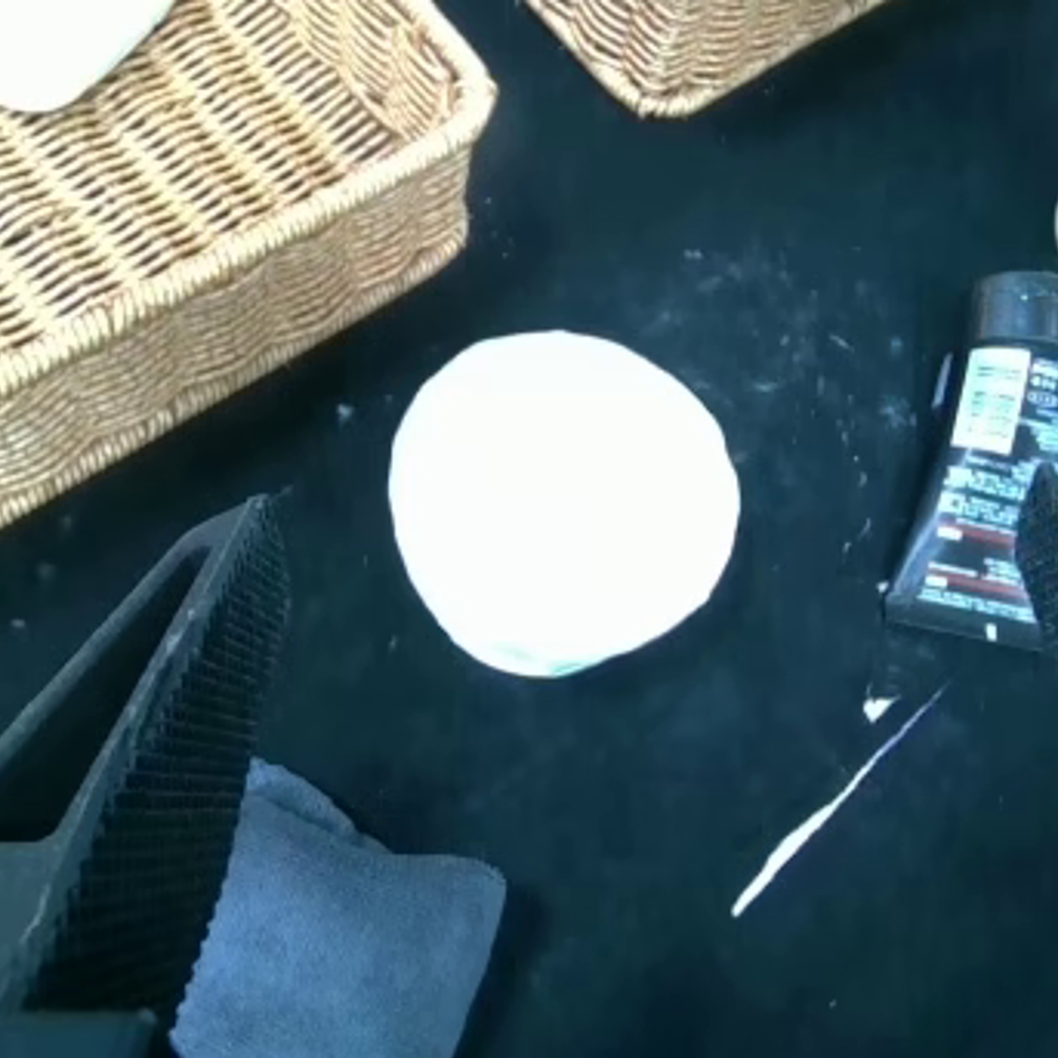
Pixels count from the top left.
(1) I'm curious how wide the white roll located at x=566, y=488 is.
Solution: 10.5 centimetres
